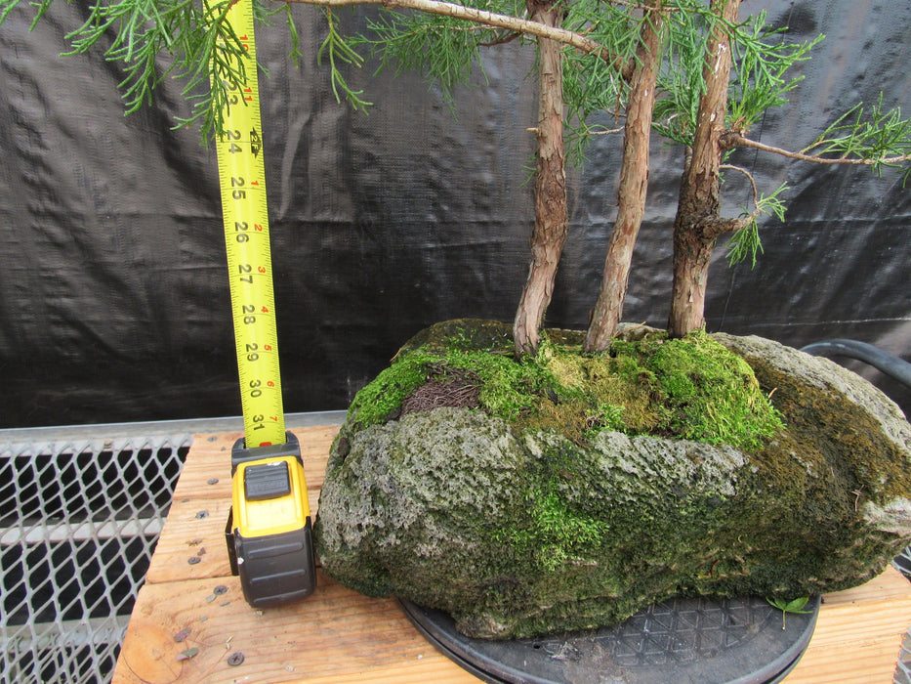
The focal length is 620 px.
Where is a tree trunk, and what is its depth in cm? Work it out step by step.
Pixel: (629, 185)
Endpoints: (602, 349), (658, 0)
Apparent span = √((658 − 602)² + (349 − 0)²) = 353 px
Actual span ≈ 22.5 cm
Depth = focal length × actual span ÷ apparent span = 620 × 22.5 ÷ 353 = 39.5 cm
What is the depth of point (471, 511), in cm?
32.3
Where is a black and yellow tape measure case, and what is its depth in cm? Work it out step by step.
Pixel: (271, 524)
Endpoints: (266, 448), (277, 604)
Apparent span = √((277 − 266)² + (604 − 448)²) = 156 px
Actual span ≈ 8.7 cm
Depth = focal length × actual span ÷ apparent span = 620 × 8.7 ÷ 156 = 34.6 cm
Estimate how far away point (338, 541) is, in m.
0.335
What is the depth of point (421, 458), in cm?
33.5
